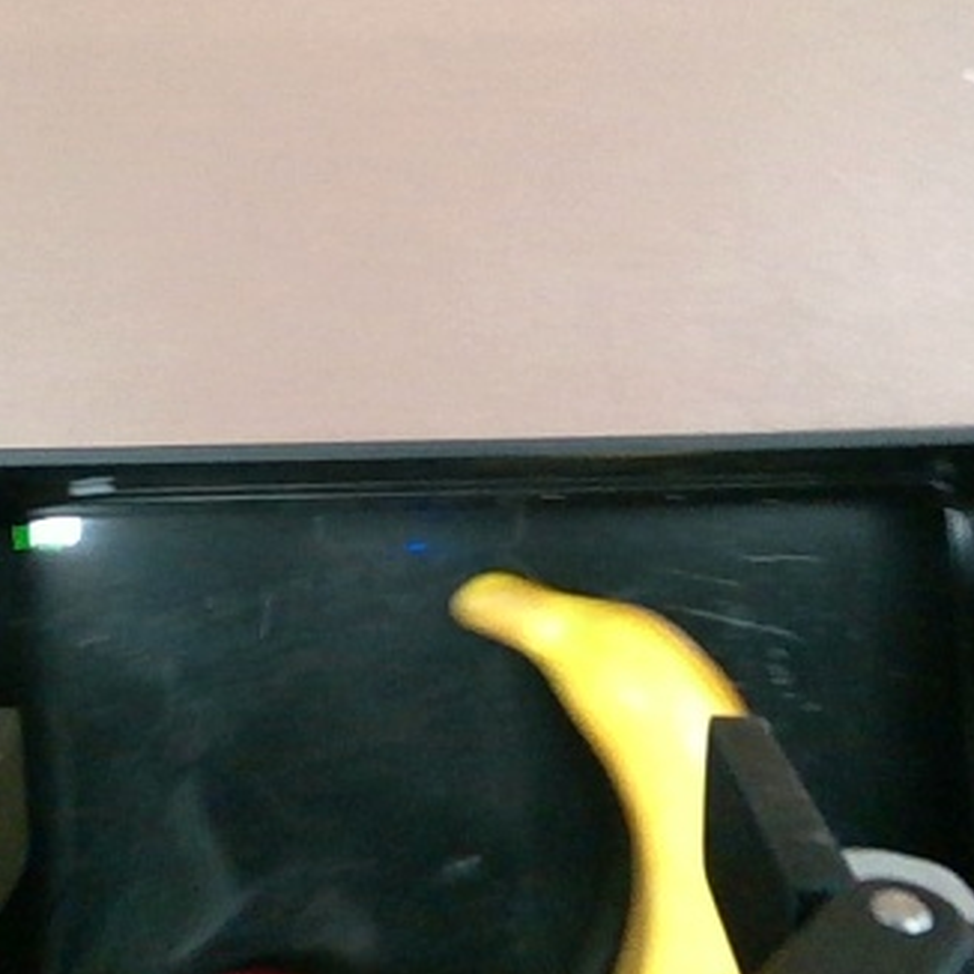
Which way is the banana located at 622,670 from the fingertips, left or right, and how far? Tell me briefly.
Should be 6.1 cm to the right.
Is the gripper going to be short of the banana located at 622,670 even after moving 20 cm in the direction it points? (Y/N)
N
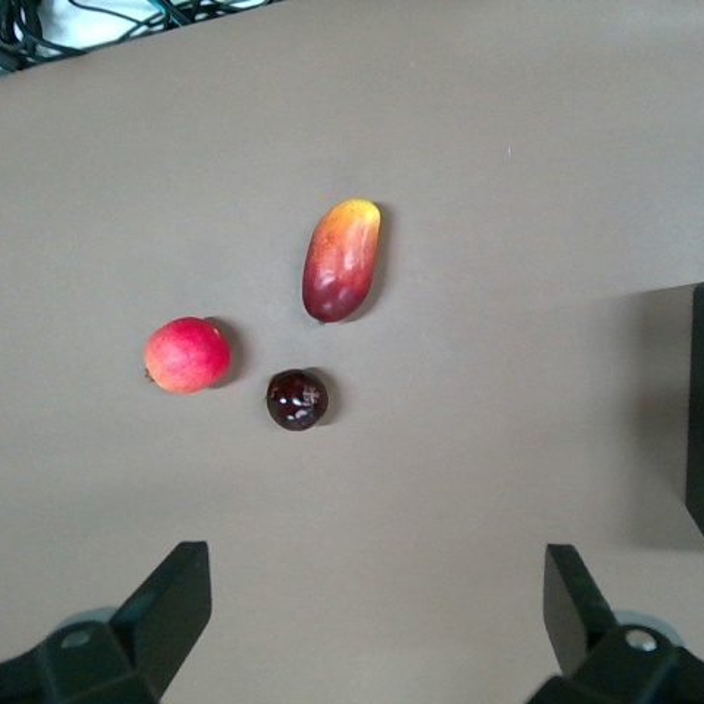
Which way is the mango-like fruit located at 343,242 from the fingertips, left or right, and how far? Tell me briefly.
Should be 5.3 cm to the left.
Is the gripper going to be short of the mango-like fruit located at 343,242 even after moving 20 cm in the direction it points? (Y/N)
Y
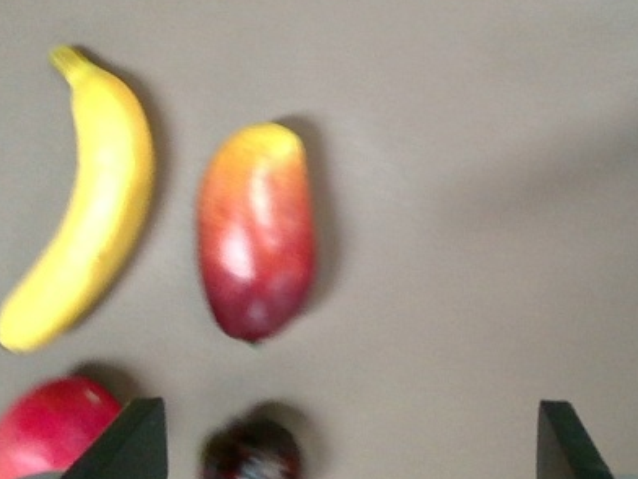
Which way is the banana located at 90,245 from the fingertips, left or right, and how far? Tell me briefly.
Should be 16.2 cm to the left.
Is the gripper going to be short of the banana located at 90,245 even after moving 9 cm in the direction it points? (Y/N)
Y
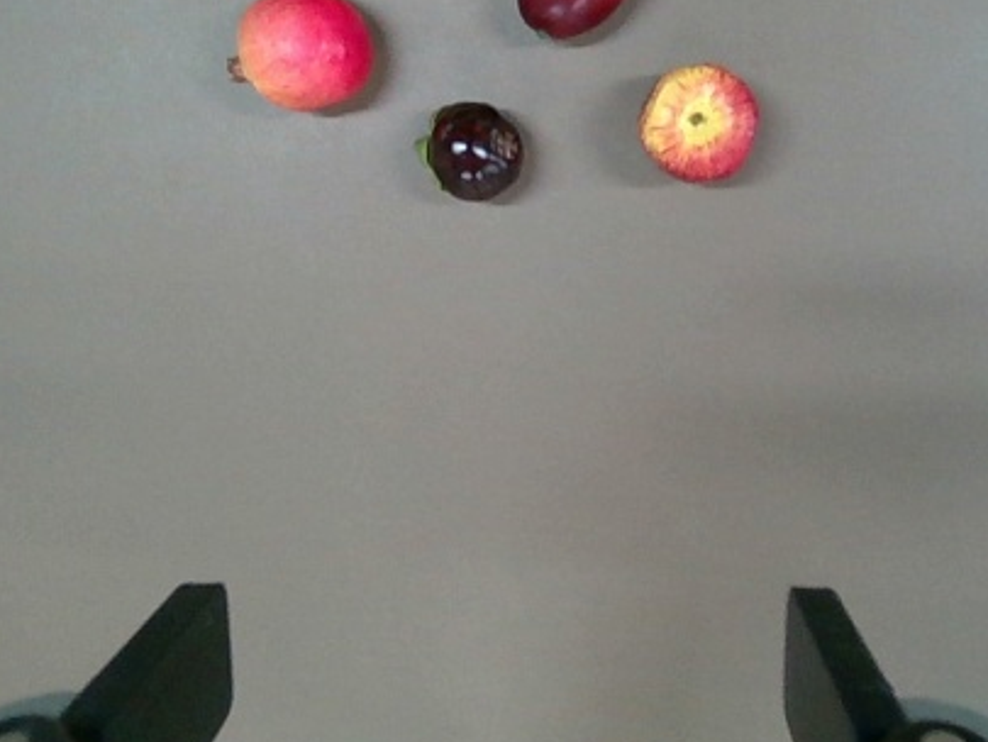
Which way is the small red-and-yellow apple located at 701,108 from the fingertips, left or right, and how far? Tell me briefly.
Should be 8.7 cm to the right.
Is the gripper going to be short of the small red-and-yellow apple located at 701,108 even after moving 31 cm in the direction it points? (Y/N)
Y
